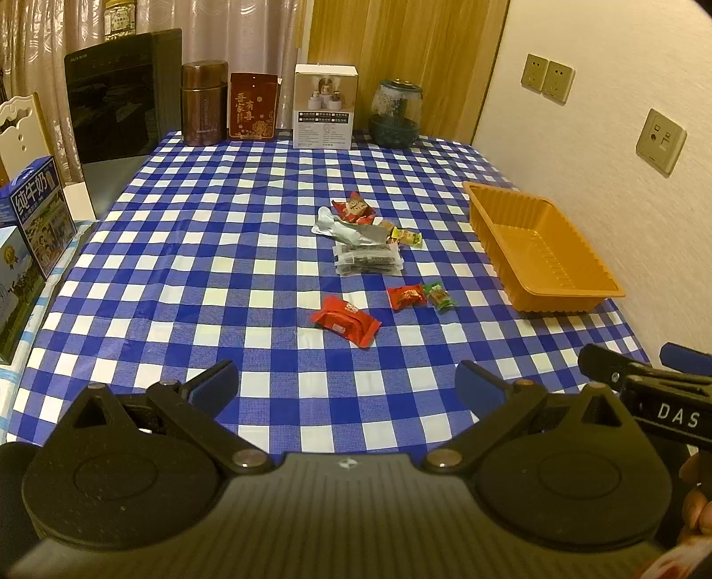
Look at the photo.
| the red packet located at column 345, row 321 range from camera | 34cm |
| d(the red box located at column 254, row 106, the spot at column 590, row 66) | 72cm |
| nearer of the silver wrapper located at column 343, row 228 and the small red candy located at column 405, row 296 | the small red candy |
| nearer the camera, the red wrapper located at column 355, row 208 or the black panel located at column 120, row 98 | the red wrapper |
